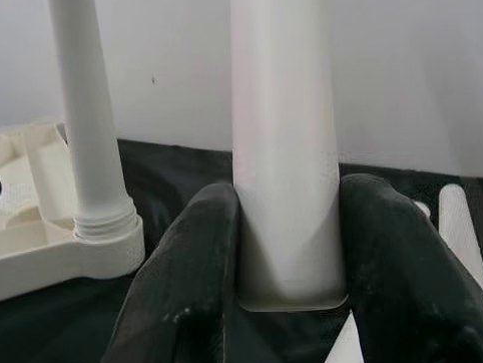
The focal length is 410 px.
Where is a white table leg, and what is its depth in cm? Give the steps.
Pixel: (284, 106)
Edges: (232, 120), (333, 114)
Span in pixels = √((333 - 232)² + (120 - 114)²) = 101 px
Actual span ≈ 2.4 cm
Depth = focal length · actual span / span in pixels = 410 · 2.4 / 101 = 9.7 cm
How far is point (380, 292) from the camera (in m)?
0.064
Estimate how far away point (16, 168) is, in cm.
58.7
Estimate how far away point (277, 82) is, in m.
0.093
